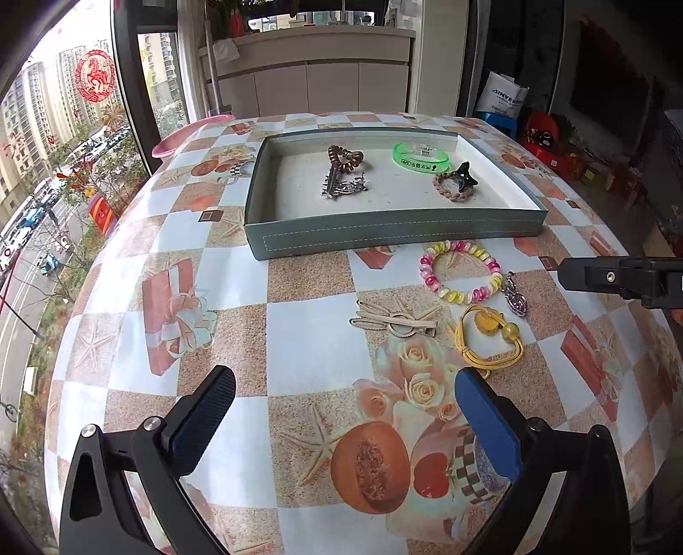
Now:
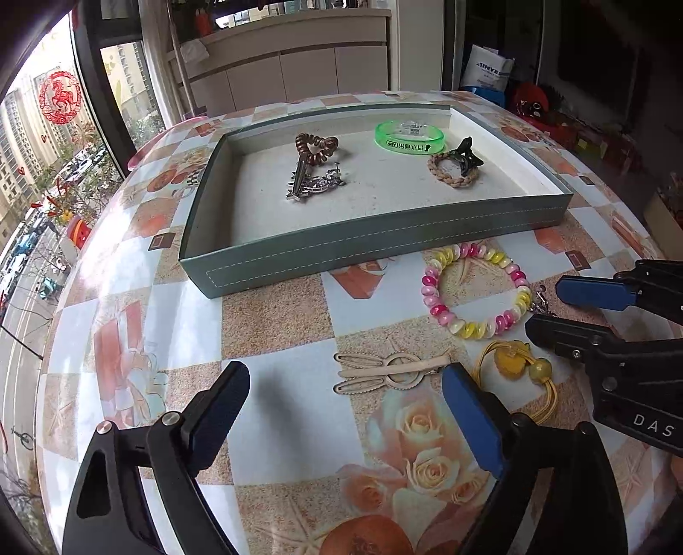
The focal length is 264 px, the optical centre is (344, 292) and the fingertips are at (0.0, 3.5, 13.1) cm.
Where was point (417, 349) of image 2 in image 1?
[414, 305]
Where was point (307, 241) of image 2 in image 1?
[340, 223]
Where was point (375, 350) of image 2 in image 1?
[384, 302]
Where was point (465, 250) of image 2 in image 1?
[454, 244]
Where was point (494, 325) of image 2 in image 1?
[471, 295]
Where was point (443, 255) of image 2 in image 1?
[437, 246]
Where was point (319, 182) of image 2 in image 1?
[347, 186]
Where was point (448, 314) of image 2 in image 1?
[438, 283]
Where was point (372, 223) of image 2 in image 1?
[387, 216]
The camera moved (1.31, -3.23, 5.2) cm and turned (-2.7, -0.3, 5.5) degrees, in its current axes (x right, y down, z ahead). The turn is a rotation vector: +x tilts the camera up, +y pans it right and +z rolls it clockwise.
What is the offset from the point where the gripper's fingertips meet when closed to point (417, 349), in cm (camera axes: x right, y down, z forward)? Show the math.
Match in image 1: (414, 305)
Lens distortion: small
Without the rotation = (414, 305) rotated by (2.7, 0.3, -5.5) degrees = (416, 286)
Parallax in y = 286 − 349 = -63 px
Pixels from centre = 286 − 292 = -6 px
Depth = (focal length × move down − pixels from centre × move ahead) / parallax = (264 × (-3.23) − (-6) × 5.2) / (-63) = (-852.72 − (-31.2)) / (-63) = -821.52 / (-63) = 13.0 cm
Right of the camera ≈ 3.8 cm
Down from the camera ≈ 2.9 cm
From the fingertips = (right, down, depth) − fingertips = (3.8, 2.9, 13.0) − (0.0, 3.5, 13.1) = (3.8, -0.6, -0.1) cm
Between the fingers? maybe
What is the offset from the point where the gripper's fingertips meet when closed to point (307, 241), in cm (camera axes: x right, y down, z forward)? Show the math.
Match in image 1: (340, 223)
Lens distortion: small
Without the rotation = (340, 223) rotated by (2.7, 0.3, -5.5) degrees = (334, 210)
Parallax in y = 210 − 241 = -31 px
Pixels from centre = 210 − 292 = -82 px
Depth = (focal length × move down − pixels from centre × move ahead) / parallax = (264 × (-3.23) − (-82) × 5.2) / (-31) = (-852.72 − (-426.4)) / (-31) = -426.32 / (-31) = 13.8 cm
Right of the camera = (x − centre x) × depth / focal length = (307 − 344) × 13.8 / 264 = -1.9 cm
Down from the camera = (y − centre y) × depth / focal length = (241 − 292) × 13.8 / 264 = -2.7 cm
From the fingertips = (right, down, depth) − fingertips = (-1.9, -2.7, 13.8) − (0.0, 3.5, 13.1) = (-1.9, -6.2, 0.7) cm
Between the fingers? no
